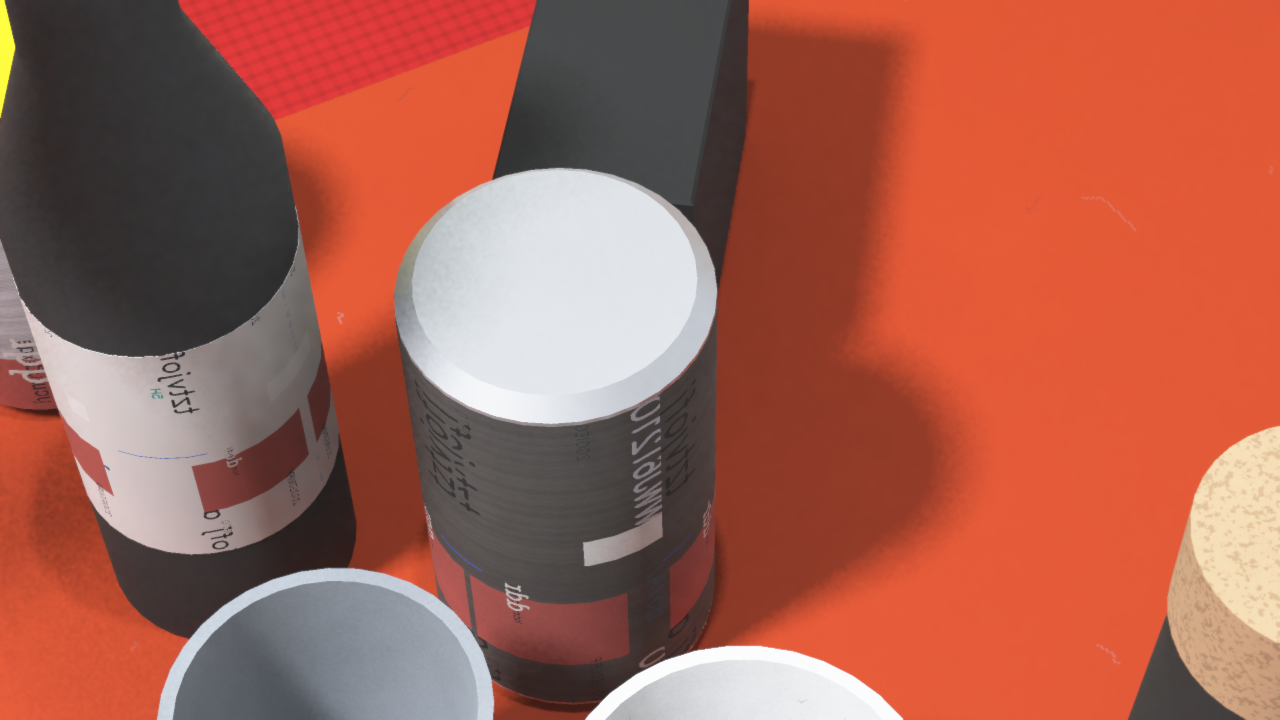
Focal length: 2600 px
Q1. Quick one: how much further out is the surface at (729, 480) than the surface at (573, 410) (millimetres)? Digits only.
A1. 133

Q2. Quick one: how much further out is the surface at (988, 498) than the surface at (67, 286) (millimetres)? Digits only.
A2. 129

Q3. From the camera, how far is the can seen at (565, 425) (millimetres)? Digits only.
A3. 513

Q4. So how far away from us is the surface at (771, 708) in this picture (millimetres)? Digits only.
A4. 528

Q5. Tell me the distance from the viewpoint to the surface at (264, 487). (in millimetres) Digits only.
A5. 576

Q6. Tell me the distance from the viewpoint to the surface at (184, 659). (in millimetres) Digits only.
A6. 512

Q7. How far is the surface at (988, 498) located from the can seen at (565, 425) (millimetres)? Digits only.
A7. 164

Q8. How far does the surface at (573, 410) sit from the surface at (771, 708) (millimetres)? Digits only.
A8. 74

